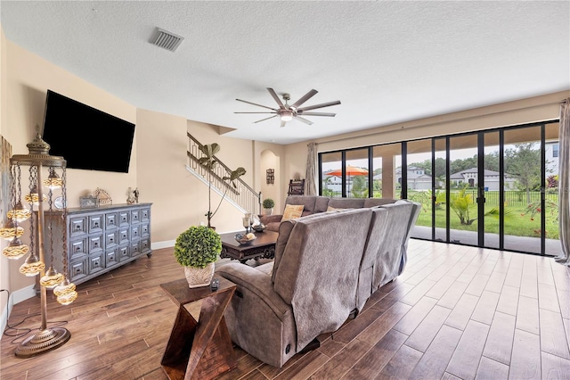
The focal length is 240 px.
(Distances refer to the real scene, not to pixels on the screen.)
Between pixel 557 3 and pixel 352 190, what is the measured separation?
17.4ft

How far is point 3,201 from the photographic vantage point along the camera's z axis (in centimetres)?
218

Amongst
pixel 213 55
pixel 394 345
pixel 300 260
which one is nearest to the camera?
pixel 300 260

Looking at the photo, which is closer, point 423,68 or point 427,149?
point 423,68

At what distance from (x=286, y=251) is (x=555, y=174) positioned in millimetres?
5385

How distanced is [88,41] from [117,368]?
3.08 meters

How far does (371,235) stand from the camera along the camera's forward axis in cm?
219

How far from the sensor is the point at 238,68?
309cm

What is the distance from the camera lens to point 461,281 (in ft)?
10.4

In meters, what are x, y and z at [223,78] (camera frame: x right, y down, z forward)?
(-0.87, -1.58, 3.40)

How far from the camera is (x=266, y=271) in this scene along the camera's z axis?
6.61ft

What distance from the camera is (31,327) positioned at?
2178 mm

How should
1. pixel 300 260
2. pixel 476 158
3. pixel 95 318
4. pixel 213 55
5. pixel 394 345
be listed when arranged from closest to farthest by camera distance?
1. pixel 300 260
2. pixel 394 345
3. pixel 95 318
4. pixel 213 55
5. pixel 476 158

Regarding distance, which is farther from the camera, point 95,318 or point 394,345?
point 95,318

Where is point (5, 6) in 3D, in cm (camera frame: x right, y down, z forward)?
(-238, -156, 204)

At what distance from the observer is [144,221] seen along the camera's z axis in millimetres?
4078

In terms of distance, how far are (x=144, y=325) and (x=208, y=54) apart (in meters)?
2.91

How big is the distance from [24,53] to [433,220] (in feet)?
24.0

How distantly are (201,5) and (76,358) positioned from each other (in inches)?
117

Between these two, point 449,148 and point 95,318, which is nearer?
point 95,318

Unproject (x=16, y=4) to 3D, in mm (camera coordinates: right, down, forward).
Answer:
(-2275, -1566, 2027)

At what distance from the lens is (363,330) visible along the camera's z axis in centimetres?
213

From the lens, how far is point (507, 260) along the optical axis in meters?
4.04
